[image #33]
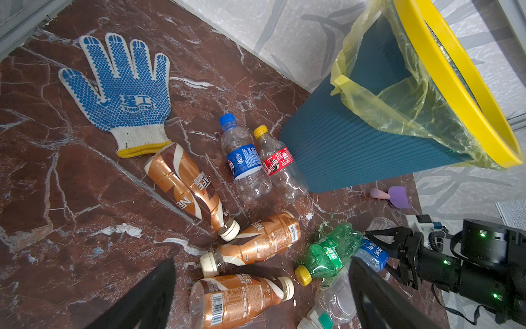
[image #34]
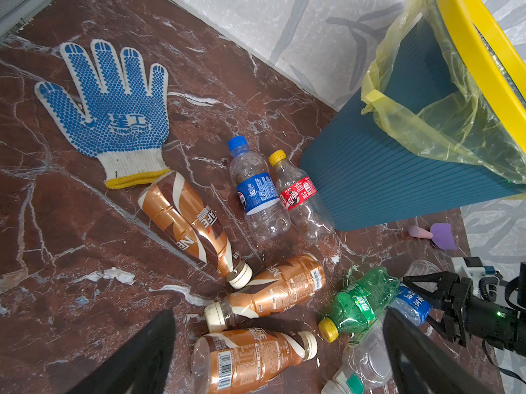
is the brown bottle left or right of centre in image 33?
left
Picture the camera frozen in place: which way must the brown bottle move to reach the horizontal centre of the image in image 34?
right
